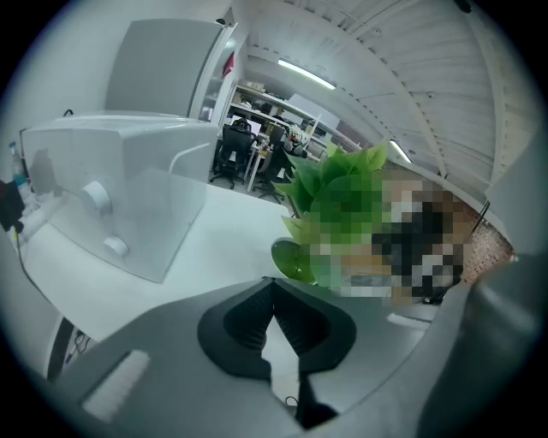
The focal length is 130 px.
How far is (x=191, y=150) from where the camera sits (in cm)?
18.6

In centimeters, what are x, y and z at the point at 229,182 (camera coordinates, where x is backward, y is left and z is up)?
(-244.9, 88.0, 68.8)

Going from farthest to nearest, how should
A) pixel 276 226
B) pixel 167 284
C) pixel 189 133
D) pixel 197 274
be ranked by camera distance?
1. pixel 276 226
2. pixel 197 274
3. pixel 167 284
4. pixel 189 133

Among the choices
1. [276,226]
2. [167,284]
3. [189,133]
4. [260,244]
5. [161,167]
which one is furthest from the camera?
[276,226]

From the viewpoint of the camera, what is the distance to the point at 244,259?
12.33 inches

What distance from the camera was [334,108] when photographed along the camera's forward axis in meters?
2.864

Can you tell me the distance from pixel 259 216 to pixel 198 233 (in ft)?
0.755

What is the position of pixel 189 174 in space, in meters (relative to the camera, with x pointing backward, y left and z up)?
(-0.217, 0.162, 0.081)

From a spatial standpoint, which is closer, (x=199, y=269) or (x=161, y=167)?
(x=161, y=167)

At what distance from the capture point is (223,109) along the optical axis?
2.202m

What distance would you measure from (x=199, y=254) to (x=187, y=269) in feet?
0.155

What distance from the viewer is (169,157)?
0.133 m

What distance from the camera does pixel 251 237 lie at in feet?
1.255

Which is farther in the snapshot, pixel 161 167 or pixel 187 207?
pixel 187 207

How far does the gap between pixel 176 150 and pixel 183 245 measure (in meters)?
0.220

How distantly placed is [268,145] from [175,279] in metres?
2.630

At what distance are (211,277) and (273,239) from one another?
224mm

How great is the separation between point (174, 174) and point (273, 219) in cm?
37.8

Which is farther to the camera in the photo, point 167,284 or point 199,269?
point 199,269

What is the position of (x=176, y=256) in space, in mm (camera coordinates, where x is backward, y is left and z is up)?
(-242, 217, -88)

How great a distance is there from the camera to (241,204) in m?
0.490

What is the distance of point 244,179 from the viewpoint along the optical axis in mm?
2664

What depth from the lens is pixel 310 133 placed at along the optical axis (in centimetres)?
271.6
